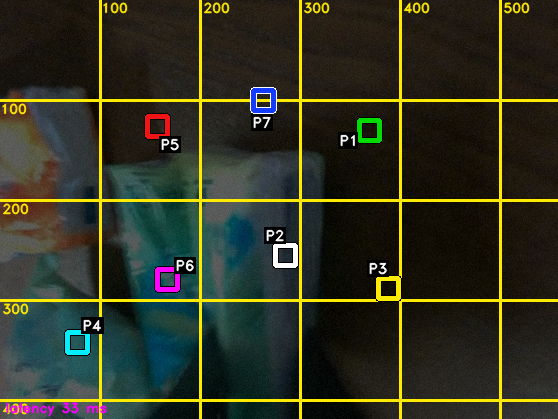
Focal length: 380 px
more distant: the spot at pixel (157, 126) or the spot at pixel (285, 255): The spot at pixel (157, 126)
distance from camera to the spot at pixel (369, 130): 8.8 centimeters
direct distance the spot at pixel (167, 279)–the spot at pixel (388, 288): 5.4 centimeters
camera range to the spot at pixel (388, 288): 9.2 centimeters
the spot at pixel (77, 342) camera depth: 10.6 centimeters
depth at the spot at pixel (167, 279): 9.3 centimeters
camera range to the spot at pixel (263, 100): 9.9 centimeters
